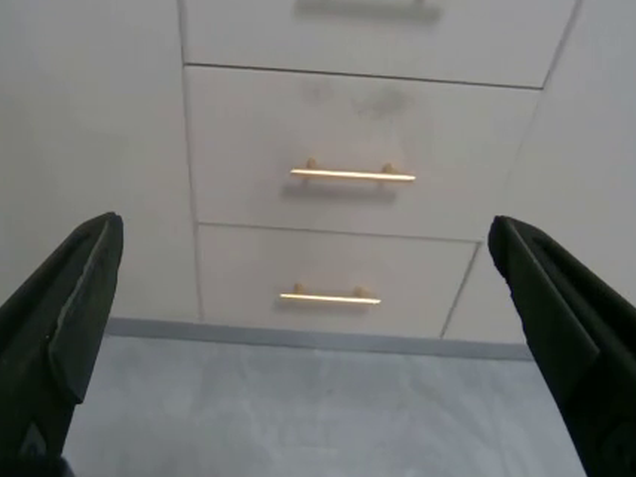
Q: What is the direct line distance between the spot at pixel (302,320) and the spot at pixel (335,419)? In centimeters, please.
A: 17.5
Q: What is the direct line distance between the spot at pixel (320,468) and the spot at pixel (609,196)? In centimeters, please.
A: 56.0
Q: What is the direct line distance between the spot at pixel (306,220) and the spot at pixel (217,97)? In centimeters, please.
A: 21.8
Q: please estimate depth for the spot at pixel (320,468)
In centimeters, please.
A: 71.0
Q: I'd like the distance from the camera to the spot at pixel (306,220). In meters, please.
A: 0.702
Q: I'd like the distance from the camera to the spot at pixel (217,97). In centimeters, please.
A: 57.3
